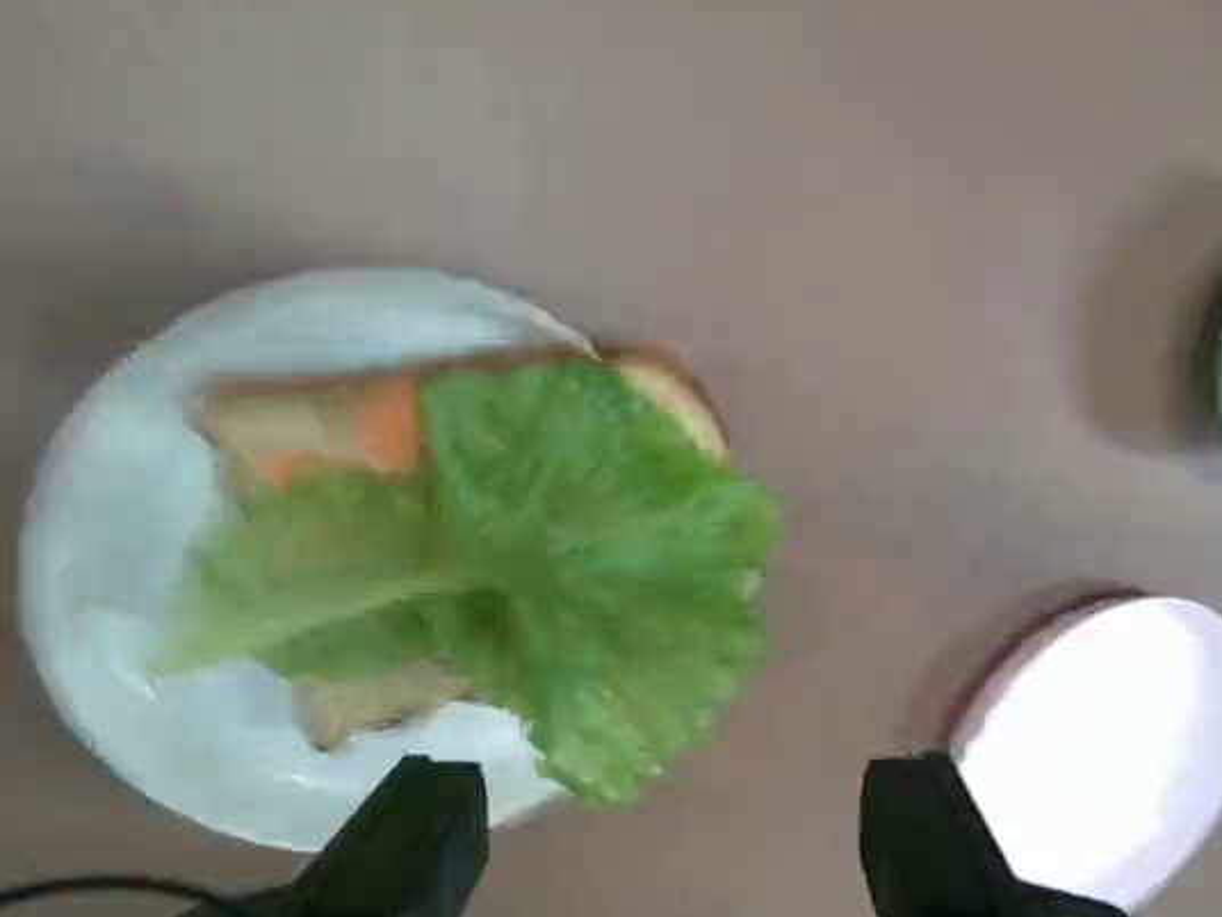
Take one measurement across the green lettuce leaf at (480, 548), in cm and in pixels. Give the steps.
Actual size ≈ 14.0 cm
Endpoints: (287, 490), (763, 633)
Size in the image = sqrt((763 - 287)^2 + (633 - 490)^2) = 497 px
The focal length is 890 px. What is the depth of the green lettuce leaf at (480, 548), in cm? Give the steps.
Depth = focal length * actual size / size in the image = 890 * 14.0 / 497 = 25.1 cm
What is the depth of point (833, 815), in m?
0.381
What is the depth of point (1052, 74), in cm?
31.7
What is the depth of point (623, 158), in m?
0.272
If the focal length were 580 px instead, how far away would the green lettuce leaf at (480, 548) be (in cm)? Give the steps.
Depth = focal length * actual size / size in the image = 580 * 14.0 / 497 = 16.3 cm
